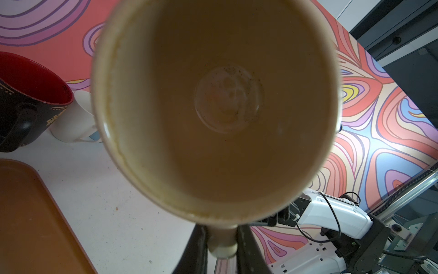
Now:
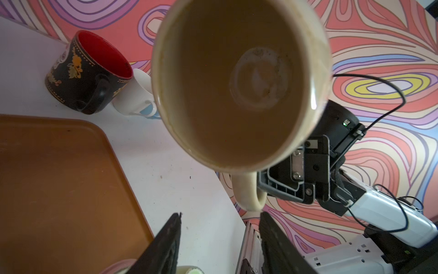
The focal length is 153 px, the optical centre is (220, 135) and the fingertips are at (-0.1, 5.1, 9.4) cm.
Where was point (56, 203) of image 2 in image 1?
out of view
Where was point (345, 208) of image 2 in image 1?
[294, 222]
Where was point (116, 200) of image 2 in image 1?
[51, 252]
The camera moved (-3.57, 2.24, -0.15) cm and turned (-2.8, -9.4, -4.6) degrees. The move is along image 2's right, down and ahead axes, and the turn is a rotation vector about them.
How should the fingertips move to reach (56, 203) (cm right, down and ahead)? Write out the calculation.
Match in image 1: out of view, so can't triangulate
Depth by eye ≈ 20.7 cm
Right of the camera ≈ -22.2 cm
Down from the camera ≈ 8.7 cm
From the fingertips = (right, down, depth) − fingertips = (-22.2, 8.7, 20.7) − (-0.1, 5.1, 9.4) = (-22.1, 3.6, 11.3) cm
Is that point where the fingertips would close? no
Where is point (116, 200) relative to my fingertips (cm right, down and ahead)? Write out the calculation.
Match in image 1: (51, 252)
Lens distortion: small
Without the rotation = (51, 252) rotated by (2.8, 9.4, 4.6) degrees = (96, 215)
Disparity in x = 96 − 116 = -20 px
Pixels from centre = 96 − 220 = -124 px
Depth = (focal length × move right − pixels from centre × move ahead) / disparity = (153 × (-3.57) − (-124) × (-0.15)) / (-20) = (-546.21 − 18.6) / (-20) = -564.81 / (-20) = 28.2 cm
Right of the camera ≈ -19.2 cm
Down from the camera ≈ 11.3 cm
From the fingertips = (right, down, depth) − fingertips = (-19.2, 11.3, 28.2) − (-0.1, 5.1, 9.4) = (-19.1, 6.2, 18.8) cm
Is that point where the fingertips would close? no
